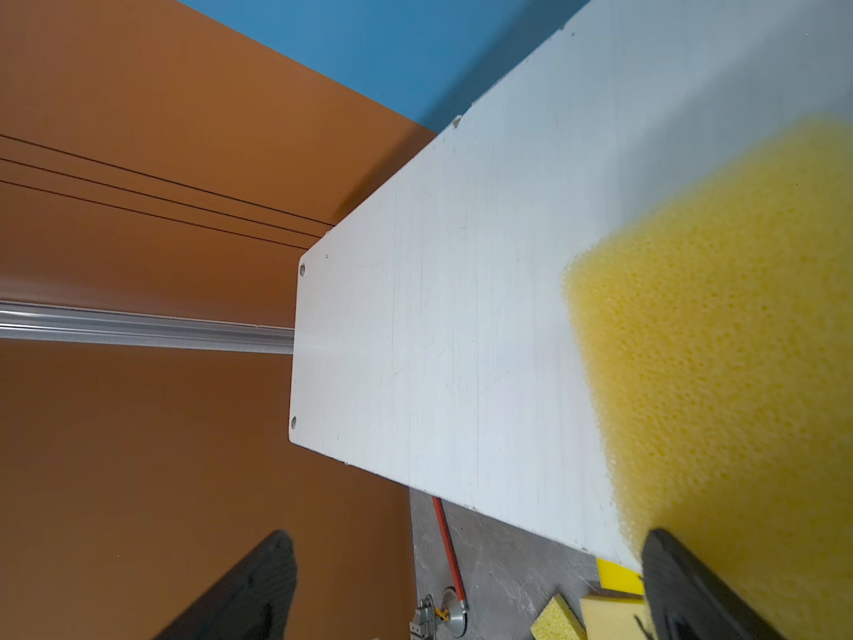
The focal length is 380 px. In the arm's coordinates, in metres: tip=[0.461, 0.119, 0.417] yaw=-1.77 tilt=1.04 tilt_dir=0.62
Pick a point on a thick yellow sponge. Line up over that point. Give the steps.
Thick yellow sponge: at (812, 434)
Where the gripper would land: (605, 512)
Error right in the image ≈ 0.059 m
Error up in the image ≈ 0.027 m
Image right, in the arm's axes = (cos(yaw), sin(yaw)) = (cos(-1.77), sin(-1.77)) = (-0.198, -0.980)
Image up, in the arm's axes = (-sin(yaw), cos(yaw)) = (0.980, -0.198)
Move = error right × image right + error up × image up = 0.059 × (-0.198, -0.980) + 0.027 × (0.980, -0.198) = (0.015, -0.063) m
New position = tip + move = (0.461, 0.119) + (0.015, -0.063) = (0.476, 0.056) m
Length of the move = √(0.015² + (-0.063)²) = 0.065 m
Lined up already (within 0.02 m)? 0.065 ≥ 0.02, so no
